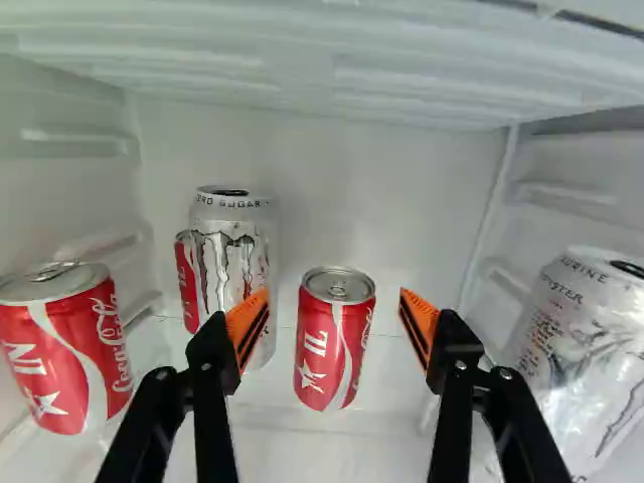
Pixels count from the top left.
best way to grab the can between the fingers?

Grip its sides gently, keep it upright

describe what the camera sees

A two-fingered gripper with orange pads is reaching into a white fridge-like compartment holding red Coca-Cola cans and taller silver-white drink cans.

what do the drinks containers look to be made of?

They look like thin metal, probably aluminum.

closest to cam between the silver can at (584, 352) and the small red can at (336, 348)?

The silver can

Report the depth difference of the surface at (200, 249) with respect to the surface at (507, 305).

-8.2 centimetres

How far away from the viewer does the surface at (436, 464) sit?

7.9 centimetres

